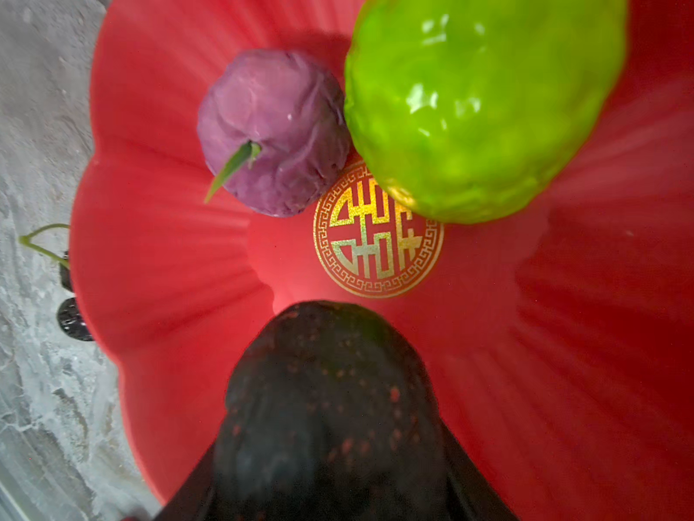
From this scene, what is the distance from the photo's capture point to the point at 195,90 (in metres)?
0.130

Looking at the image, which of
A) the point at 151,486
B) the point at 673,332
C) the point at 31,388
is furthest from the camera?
the point at 31,388

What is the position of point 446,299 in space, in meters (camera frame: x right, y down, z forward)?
(0.042, 0.016, 0.129)

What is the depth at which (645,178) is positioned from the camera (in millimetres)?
98

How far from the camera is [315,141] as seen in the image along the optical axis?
0.097 metres

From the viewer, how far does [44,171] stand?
200mm

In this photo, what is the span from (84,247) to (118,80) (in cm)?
7.0

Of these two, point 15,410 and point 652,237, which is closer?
point 652,237

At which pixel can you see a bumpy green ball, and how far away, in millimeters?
(473, 113), 62 millimeters

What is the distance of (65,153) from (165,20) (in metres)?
0.151

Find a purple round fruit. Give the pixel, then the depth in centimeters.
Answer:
(274, 131), 8.9 centimeters

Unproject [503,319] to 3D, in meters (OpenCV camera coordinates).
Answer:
(0.063, 0.022, 0.123)

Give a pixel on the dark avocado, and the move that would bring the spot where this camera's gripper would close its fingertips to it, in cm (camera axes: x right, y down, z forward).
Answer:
(329, 396), offset (0.4, -2.5, -3.9)

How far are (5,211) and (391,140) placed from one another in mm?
321

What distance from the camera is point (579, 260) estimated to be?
109 millimetres

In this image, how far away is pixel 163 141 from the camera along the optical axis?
5.10 inches

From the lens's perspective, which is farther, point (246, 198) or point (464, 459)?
point (246, 198)

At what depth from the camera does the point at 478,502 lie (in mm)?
61

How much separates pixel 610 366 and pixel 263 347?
0.109 metres

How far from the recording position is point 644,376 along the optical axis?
0.092m
